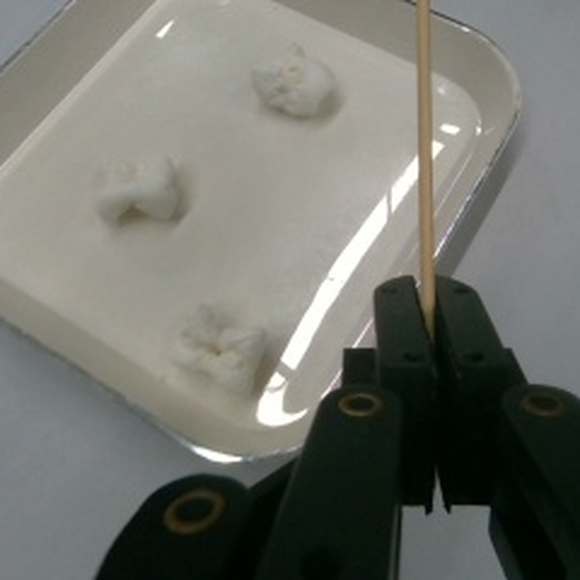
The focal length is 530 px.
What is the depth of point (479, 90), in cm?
17.5
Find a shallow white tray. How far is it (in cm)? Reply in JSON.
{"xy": [124, 88], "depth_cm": 18.3}
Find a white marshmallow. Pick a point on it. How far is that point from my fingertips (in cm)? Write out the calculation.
Where the fingertips would meet: pixel (412, 325), depth ≈ 11.4 cm
White marshmallow: pixel (293, 80), depth ≈ 16.9 cm
Ahead = object depth - fingertip depth = 16.9 - 11.4 = 5.5 cm
Right of the fingertips ≈ -3.3 cm
Down from the fingertips ≈ -7.5 cm
Distance = √(ahead² + right² + down²) = √(5.5² + (-3.3)² + (-7.5)²) = 9.9 cm
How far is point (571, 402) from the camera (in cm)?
7.0
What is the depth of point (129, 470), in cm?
14.3
